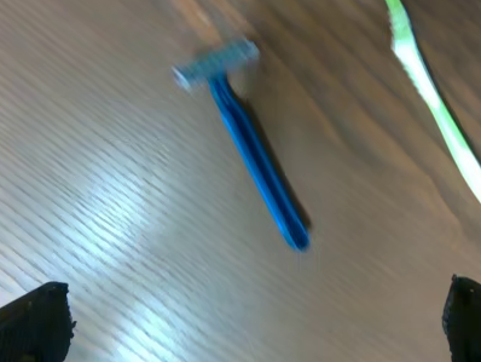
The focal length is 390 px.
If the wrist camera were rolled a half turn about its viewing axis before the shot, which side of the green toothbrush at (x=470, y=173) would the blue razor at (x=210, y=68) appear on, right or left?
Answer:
right
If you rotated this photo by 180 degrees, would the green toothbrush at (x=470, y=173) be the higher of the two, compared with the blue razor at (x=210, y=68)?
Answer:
yes
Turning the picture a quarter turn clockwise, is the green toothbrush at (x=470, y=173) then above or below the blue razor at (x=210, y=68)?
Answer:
below
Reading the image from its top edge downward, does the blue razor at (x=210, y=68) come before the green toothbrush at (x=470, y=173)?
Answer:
yes
